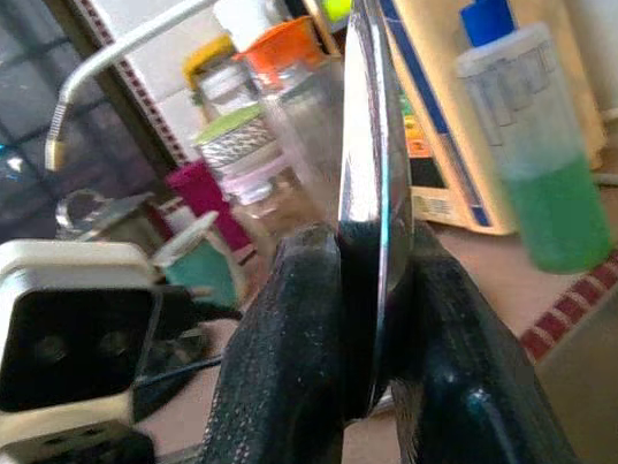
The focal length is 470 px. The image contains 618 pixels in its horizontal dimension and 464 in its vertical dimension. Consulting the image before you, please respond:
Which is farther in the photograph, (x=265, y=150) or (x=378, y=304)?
(x=265, y=150)

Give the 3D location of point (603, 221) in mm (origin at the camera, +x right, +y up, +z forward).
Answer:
(217, 8, 326)

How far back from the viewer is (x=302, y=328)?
2.41 inches

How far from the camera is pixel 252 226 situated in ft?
1.757

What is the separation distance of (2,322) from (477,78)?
287 mm

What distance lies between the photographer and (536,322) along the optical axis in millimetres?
315

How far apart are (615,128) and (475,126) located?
7.95 inches

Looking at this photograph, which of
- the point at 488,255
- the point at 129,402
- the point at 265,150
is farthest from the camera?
the point at 265,150

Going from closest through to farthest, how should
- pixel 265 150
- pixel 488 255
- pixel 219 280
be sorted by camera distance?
pixel 488 255 < pixel 265 150 < pixel 219 280

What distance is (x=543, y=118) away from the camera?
0.292 metres

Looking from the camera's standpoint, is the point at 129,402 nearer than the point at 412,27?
Yes

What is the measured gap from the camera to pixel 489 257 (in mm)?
410

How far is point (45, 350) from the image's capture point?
0.471 feet

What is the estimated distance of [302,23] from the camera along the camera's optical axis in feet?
1.335

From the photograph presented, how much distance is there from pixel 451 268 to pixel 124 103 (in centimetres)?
100.6

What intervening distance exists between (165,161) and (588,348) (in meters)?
0.879

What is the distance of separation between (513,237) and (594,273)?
0.091 meters

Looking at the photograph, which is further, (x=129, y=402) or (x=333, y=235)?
(x=129, y=402)

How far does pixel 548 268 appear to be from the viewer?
34.9cm

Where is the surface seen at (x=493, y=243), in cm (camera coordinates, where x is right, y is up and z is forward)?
(17.4, -1.0, 42.5)

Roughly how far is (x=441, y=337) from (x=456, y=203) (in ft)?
1.228

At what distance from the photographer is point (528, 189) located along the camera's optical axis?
1.051 feet

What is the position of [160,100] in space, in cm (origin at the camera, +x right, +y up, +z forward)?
(-29.6, 26.4, 92.8)
